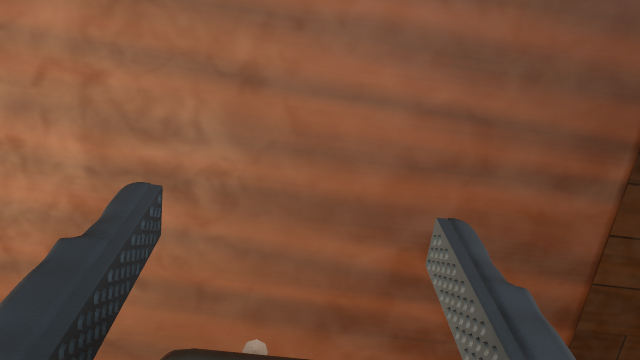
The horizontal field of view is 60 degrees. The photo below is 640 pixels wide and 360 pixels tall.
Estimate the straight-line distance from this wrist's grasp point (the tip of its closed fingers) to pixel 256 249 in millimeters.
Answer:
284

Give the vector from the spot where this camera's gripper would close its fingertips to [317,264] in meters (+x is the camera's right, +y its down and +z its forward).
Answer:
(0.004, 0.055, 0.283)

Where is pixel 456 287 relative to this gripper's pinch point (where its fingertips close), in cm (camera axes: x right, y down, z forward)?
(4.1, 1.3, -2.7)

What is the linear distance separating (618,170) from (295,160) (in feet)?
0.813

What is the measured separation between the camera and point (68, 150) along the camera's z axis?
1.355 feet

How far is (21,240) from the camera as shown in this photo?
0.439 metres

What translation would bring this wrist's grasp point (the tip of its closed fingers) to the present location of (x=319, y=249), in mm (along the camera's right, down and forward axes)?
(6, 42, 279)

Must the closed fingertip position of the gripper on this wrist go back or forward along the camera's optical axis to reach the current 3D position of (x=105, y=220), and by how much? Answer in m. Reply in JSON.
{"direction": "back", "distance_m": 0.032}

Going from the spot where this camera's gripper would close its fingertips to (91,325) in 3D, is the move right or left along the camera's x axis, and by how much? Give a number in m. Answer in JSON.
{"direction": "left", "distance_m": 0.039}

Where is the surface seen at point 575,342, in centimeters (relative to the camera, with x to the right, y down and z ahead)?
(63.6, 40.5, 138.5)

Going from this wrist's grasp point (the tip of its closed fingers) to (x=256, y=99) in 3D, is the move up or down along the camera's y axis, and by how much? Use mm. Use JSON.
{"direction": "up", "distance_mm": 72}

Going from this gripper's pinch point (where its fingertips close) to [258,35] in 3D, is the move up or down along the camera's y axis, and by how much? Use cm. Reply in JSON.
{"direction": "up", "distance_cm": 11.4}

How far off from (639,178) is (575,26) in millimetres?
1000

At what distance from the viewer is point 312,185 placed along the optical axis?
0.427m

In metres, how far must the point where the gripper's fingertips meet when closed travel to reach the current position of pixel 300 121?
0.247

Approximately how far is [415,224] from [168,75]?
21.8cm

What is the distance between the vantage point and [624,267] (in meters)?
1.311

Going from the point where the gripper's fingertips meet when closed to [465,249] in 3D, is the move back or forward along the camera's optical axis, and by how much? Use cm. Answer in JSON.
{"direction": "back", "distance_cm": 2.0}

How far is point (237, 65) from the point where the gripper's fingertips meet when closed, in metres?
0.250

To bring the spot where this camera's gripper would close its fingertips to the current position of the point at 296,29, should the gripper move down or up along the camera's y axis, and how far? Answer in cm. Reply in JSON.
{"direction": "up", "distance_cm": 11.8}
